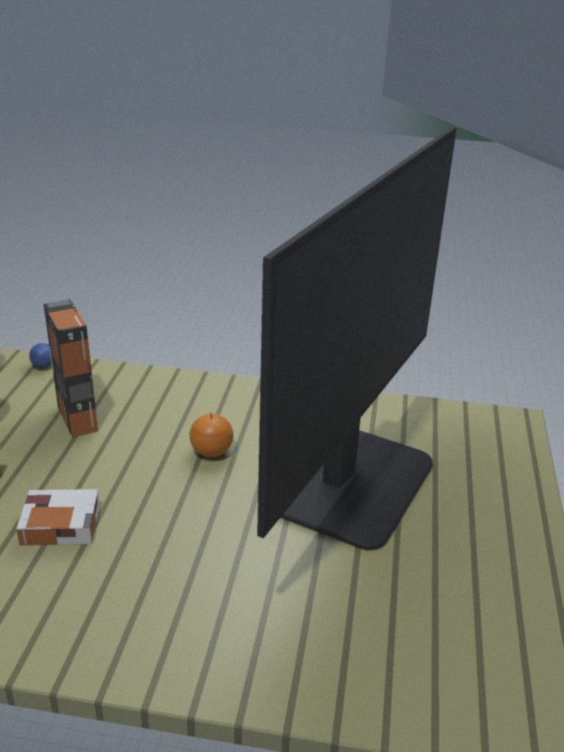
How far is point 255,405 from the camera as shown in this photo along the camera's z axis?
1233mm

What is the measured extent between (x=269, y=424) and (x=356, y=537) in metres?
0.287

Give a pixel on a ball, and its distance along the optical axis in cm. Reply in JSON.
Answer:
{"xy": [40, 355], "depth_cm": 127.9}

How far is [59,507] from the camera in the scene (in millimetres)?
979

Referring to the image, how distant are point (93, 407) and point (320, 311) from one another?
477 millimetres

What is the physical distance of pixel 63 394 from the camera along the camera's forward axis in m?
1.131

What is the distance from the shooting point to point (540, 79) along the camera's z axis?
4.758 m

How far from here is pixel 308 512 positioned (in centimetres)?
101.3

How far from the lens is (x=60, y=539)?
3.142 ft

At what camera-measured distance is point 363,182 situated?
14.492ft

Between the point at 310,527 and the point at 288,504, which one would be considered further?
the point at 310,527

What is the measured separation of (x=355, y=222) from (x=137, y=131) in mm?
4680

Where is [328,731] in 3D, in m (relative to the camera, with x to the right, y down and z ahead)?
(0.045, 0.341, 0.762)

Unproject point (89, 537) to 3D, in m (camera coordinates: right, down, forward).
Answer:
(-0.232, 0.196, 0.959)

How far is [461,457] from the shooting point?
1.138 meters

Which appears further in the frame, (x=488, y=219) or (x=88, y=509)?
(x=488, y=219)

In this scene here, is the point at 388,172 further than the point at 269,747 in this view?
Yes

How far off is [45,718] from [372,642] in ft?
3.177

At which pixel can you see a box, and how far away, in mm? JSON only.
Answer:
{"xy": [59, 517], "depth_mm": 964}
